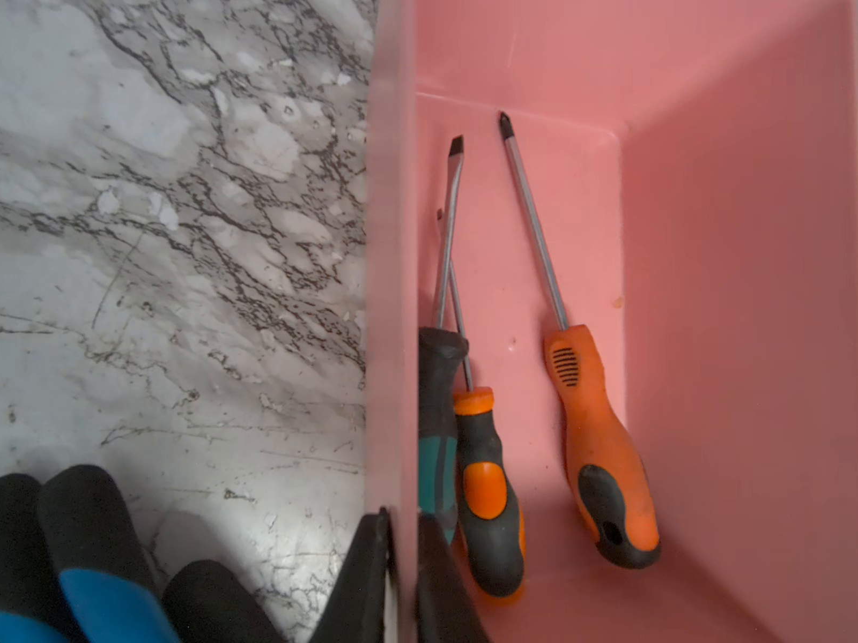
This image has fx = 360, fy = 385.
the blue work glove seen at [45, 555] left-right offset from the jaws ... Left 4.1 inches
